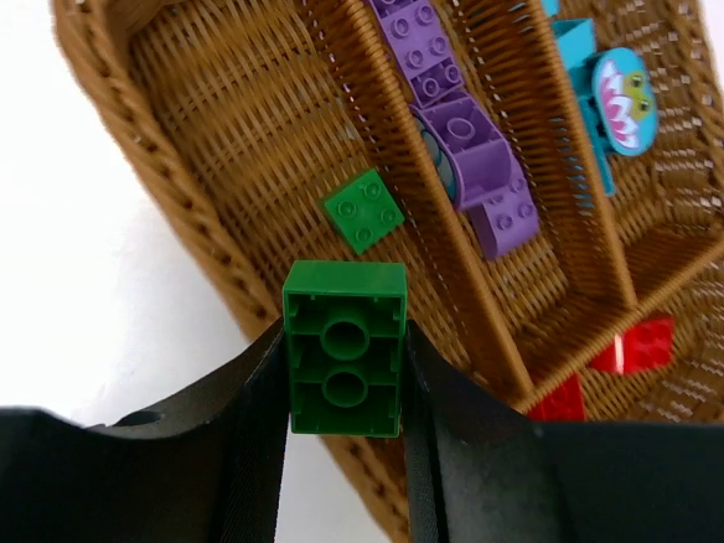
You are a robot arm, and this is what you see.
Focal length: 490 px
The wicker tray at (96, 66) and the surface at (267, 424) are 14.0 centimeters apart.
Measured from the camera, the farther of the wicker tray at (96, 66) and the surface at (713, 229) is the surface at (713, 229).
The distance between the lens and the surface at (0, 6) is 20.1 centimeters.
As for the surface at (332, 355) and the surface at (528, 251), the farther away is the surface at (528, 251).
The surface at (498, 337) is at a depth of 24.9 centimeters.
